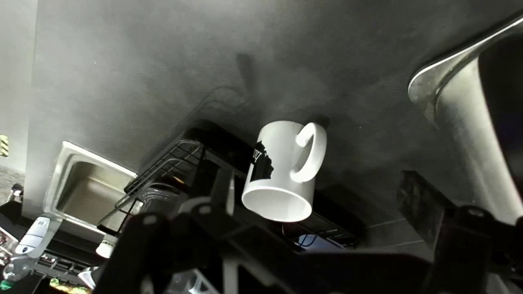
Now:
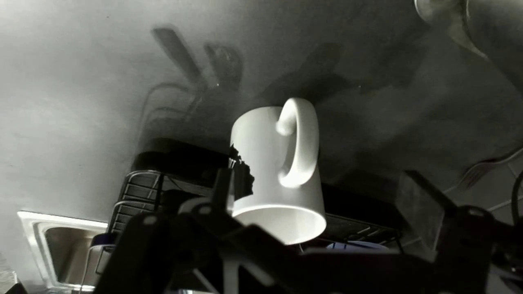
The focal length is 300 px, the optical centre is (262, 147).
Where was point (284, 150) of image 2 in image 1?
[297, 156]
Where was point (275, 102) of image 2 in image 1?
[299, 120]
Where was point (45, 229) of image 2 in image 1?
[76, 160]
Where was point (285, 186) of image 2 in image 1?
[293, 180]
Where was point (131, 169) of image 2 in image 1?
[182, 137]
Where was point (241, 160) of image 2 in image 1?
[266, 154]
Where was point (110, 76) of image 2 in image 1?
[193, 71]
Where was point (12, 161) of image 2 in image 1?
[86, 104]
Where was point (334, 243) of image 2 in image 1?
[308, 234]
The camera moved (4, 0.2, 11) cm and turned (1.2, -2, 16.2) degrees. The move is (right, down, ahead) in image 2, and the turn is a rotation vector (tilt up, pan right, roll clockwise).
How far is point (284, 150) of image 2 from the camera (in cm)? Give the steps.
In image 1: (297, 156)
Lens distortion: small
Corrected for the turn = (297, 156) rotated by (-1.2, 2, -16.2) degrees = (310, 151)
Disparity in x = 310 - 284 = 26 px
Pixels from centre = 310 - 262 = 48 px
Depth = (focal length * move right - pixels from centre * move ahead) / disparity = (300 * 4 - 48 * 11) / 26 = (1200 - 528) / 26 = 672 / 26 = 25.8 cm
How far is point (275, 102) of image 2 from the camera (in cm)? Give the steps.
In image 1: (299, 120)
Lens distortion: small
Corrected for the turn = (299, 120) rotated by (-1.2, 2, -16.2) degrees = (301, 115)
Disparity in x = 301 - 275 = 26 px
Pixels from centre = 301 - 262 = 39 px
Depth = (focal length * move right - pixels from centre * move ahead) / disparity = (300 * 4 - 39 * 11) / 26 = (1200 - 429) / 26 = 771 / 26 = 29.7 cm
